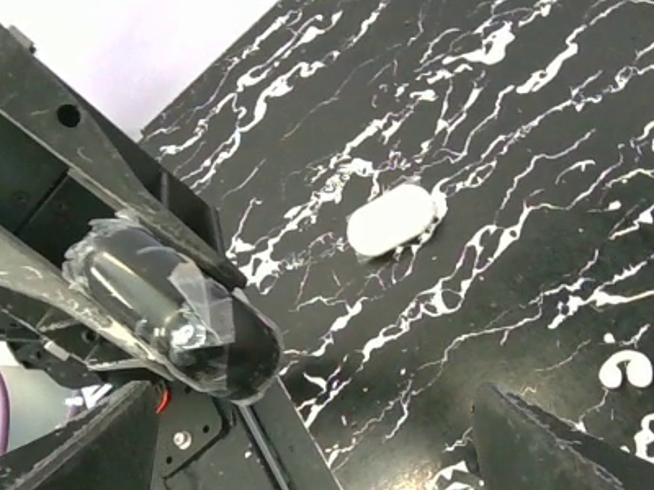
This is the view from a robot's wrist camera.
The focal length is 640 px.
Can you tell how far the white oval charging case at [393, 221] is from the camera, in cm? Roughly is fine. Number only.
47
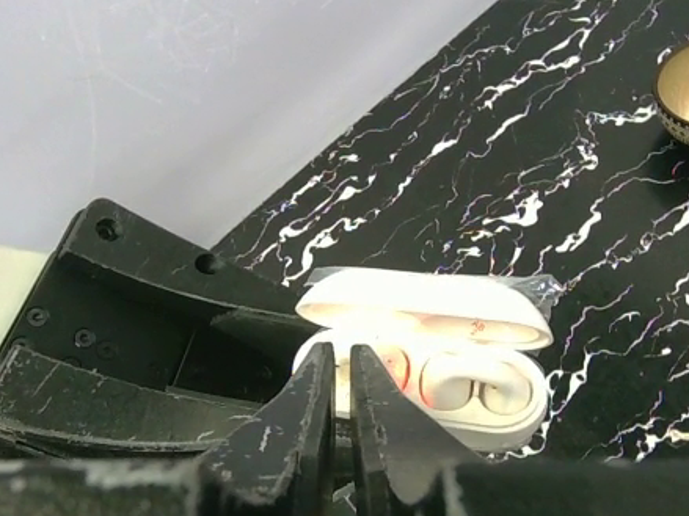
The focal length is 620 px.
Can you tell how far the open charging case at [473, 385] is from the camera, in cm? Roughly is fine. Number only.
15
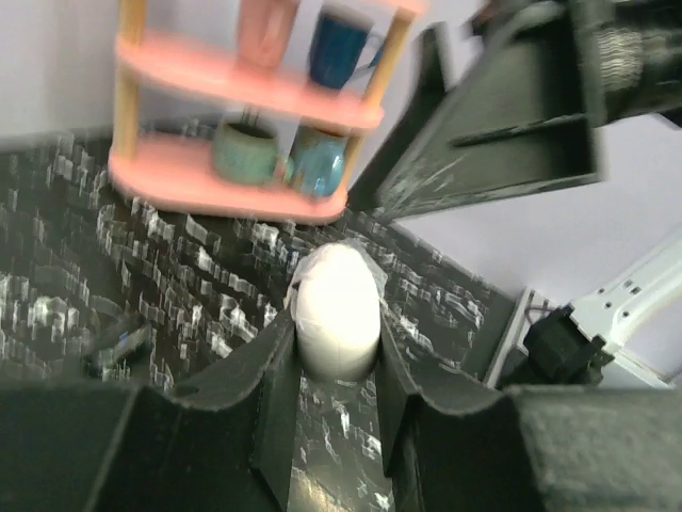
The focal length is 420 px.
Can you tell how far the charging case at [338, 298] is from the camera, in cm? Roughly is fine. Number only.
11
